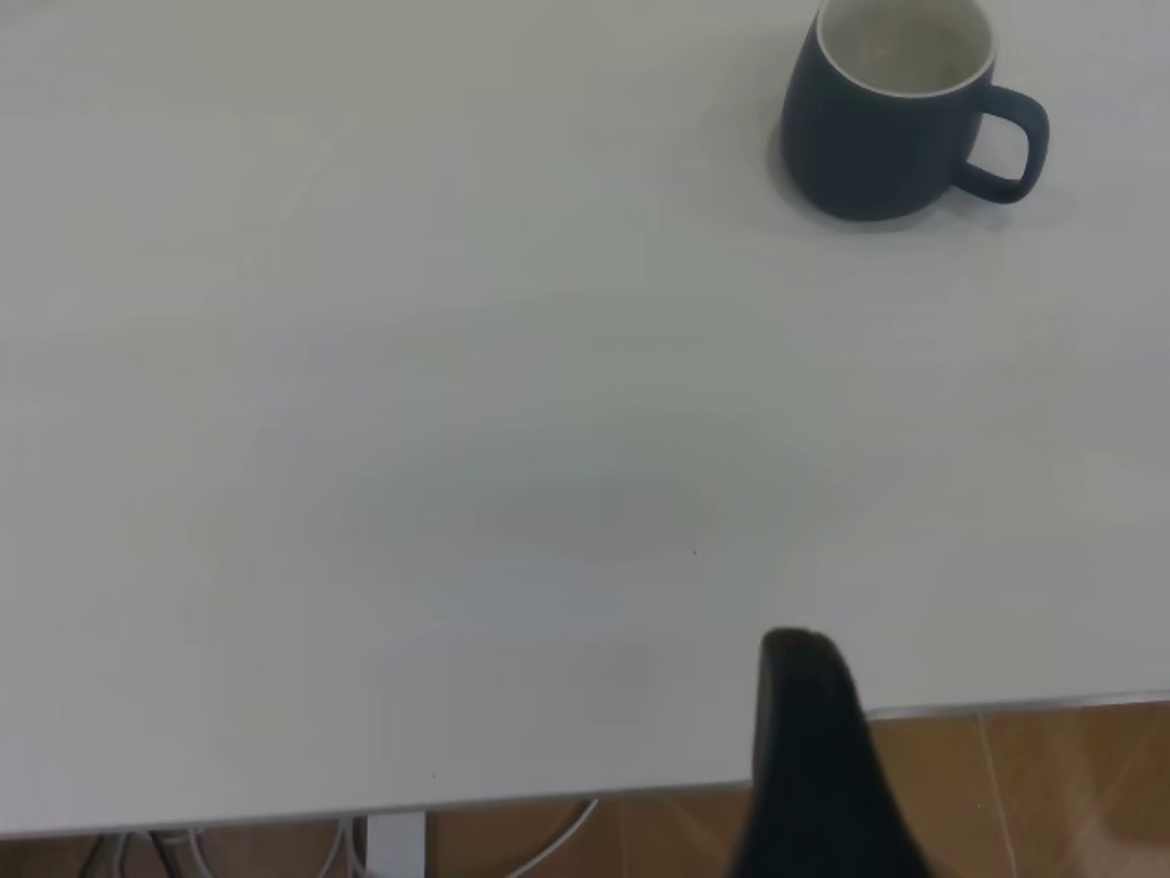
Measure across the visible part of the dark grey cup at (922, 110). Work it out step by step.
True span: about 10.9 cm
Edge pixels: (783, 110), (1044, 110)
Span in pixels = 1044 - 783 = 261 px
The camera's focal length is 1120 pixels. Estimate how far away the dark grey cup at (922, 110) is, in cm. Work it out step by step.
Distance = focal length * true span / span in pixels = 1120 * 10.9 / 261 = 46.8 cm
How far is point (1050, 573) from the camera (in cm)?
44.5
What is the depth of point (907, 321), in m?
0.494
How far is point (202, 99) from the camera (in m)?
0.542
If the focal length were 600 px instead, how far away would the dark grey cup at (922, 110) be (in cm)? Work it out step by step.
Distance = focal length * true span / span in pixels = 600 * 10.9 / 261 = 25.1 cm
